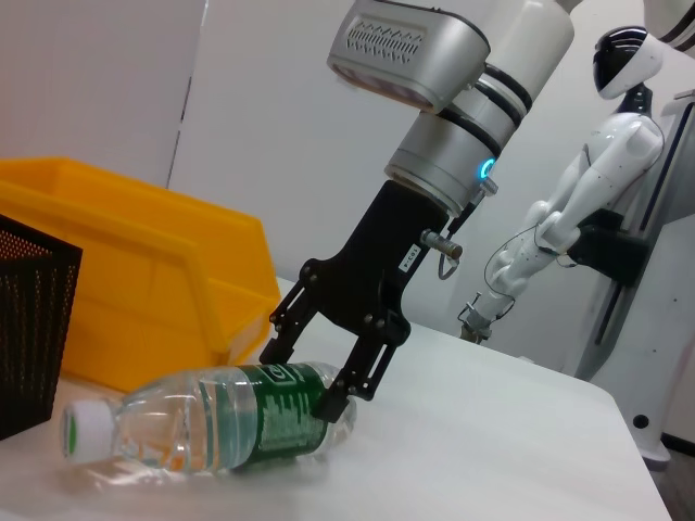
The bottle @ x=218, y=429 closer than 60 cm to the lens? Answer yes or no. Yes.
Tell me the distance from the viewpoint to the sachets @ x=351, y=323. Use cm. I can't tell, because I don't see any sachets.
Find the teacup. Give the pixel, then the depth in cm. I can't tell, because I don't see any teacup.
